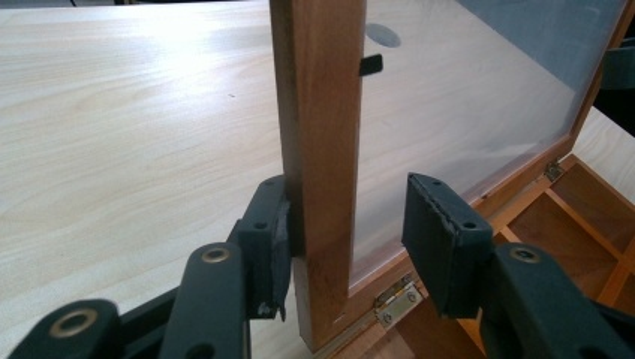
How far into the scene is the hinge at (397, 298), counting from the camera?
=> 5.2 inches.
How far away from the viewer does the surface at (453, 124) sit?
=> 5.1 inches.
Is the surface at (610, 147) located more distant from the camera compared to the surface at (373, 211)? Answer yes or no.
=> Yes.
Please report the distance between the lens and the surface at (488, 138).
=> 6.5 inches.
